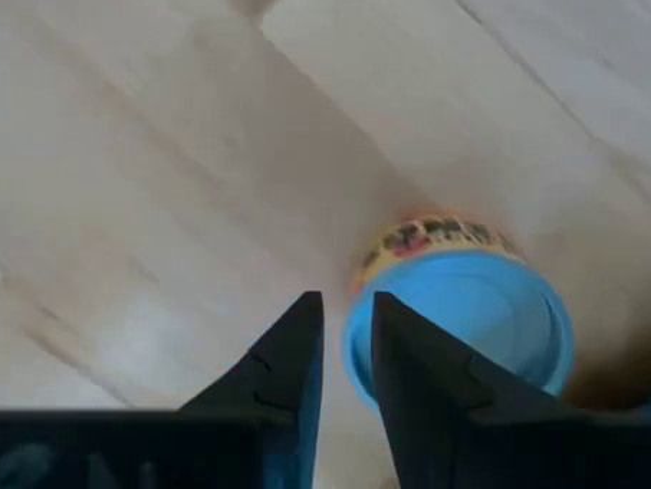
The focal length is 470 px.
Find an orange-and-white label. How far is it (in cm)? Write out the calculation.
Position in the image: (434, 232)
Opposite edges: (363, 258), (499, 232)
Apparent size = sqrt((499 - 363)^2 + (258 - 232)^2) = 138 px
Real size: about 4.5 cm
Depth = focal length * real size / apparent size = 470 * 4.5 / 138 = 15.3 cm
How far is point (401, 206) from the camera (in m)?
0.16
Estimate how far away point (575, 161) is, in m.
0.14
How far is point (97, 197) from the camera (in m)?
0.17
